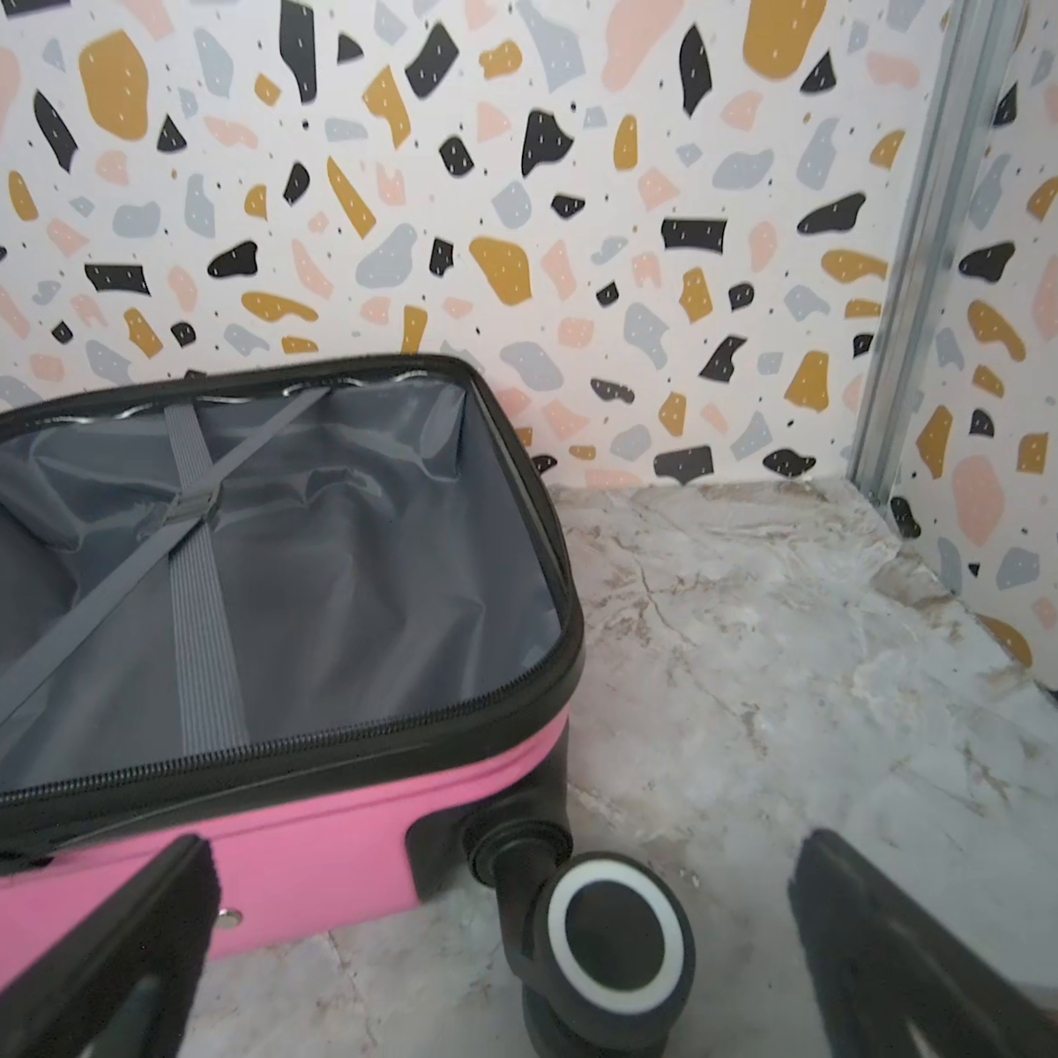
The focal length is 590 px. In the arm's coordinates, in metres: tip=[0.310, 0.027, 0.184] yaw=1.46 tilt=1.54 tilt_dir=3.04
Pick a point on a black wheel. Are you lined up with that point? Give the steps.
Black wheel: pixel (619, 940)
Where the gripper would land if it went straight down: below the picture
Offset right in the picture ≈ 0.028 m
Offset up in the picture ≈ 0.053 m
Picture right, in the arm's axes = (cos(yaw), sin(yaw)) = (cos(1.46), sin(1.46)) = (0.111, 0.994)
Picture up, in the arm's axes = (-sin(yaw), cos(yaw)) = (-0.994, 0.111)
Move = offset right × picture right + offset up × picture up = 0.028 × (0.111, 0.994) + 0.053 × (-0.994, 0.111) = (-0.050, 0.034) m
Target = tip + move = (0.310, 0.027) + (-0.050, 0.034) = (0.260, 0.061) m
Length of the move = √((-0.050)² + 0.034²) = 0.060 m
Lined up (within 0.02 m)? 0.060 ≥ 0.02, so no
